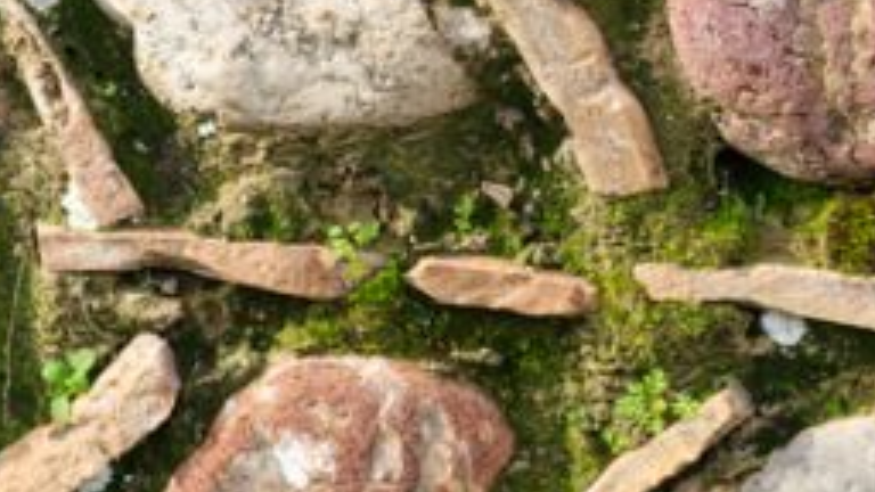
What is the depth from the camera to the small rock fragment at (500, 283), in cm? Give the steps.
Edges: (405, 275), (595, 298)
Real span across the view ≈ 34.7 cm
Apparent span = √((595 - 405)² + (298 - 275)²) = 191 px
Focal length ≈ 2040 px
Distance from the camera = focal length · real span / apparent span = 2040 · 34.7 / 191 = 370.6 cm
